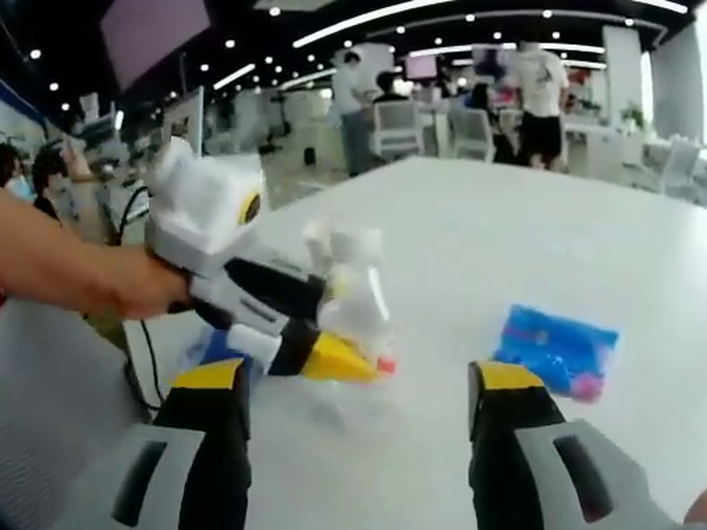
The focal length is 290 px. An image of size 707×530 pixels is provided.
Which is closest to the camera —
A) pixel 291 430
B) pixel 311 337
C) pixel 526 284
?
pixel 311 337

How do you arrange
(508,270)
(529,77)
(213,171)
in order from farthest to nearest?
(529,77), (508,270), (213,171)

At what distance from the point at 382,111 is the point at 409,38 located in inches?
115.20

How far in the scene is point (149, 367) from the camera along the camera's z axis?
0.312 metres

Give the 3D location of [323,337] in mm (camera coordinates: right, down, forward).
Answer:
(-19, 47, 186)

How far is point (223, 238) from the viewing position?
0.539ft

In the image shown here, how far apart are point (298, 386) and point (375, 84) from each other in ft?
11.867

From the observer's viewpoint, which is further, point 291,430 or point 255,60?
point 255,60

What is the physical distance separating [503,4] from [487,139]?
333.4 centimetres

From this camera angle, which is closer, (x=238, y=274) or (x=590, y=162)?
(x=238, y=274)

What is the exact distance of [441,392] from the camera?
0.258 m

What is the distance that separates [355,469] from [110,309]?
23.0 centimetres

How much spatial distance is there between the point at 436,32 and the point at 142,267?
5830 millimetres

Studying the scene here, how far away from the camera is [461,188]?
771 millimetres

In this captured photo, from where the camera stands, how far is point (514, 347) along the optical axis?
266mm

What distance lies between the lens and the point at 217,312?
0.544ft

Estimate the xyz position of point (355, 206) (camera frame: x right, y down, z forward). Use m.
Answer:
(0.005, -0.148, 0.738)

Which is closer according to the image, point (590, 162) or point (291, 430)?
point (291, 430)

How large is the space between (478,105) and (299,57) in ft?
11.793

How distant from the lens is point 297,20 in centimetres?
339.8

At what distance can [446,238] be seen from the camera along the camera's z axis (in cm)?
52.8

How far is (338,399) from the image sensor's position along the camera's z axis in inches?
10.59

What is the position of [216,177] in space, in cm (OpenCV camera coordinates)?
(-8.1, -5.0, 15.5)
